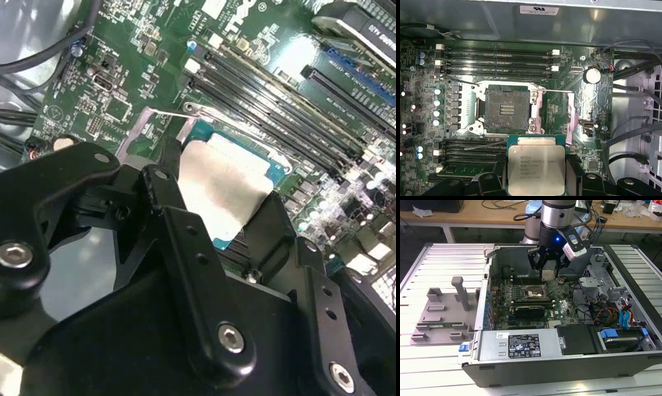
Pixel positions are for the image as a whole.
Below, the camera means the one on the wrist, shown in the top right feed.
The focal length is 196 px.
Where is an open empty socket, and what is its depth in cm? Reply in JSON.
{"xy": [507, 109], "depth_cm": 26.3}
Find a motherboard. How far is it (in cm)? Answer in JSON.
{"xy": [466, 79], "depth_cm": 26.5}
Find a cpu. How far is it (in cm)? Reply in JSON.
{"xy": [536, 170], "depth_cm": 14.2}
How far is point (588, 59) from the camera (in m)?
0.269
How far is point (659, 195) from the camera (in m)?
0.091
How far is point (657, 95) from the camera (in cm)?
27.0
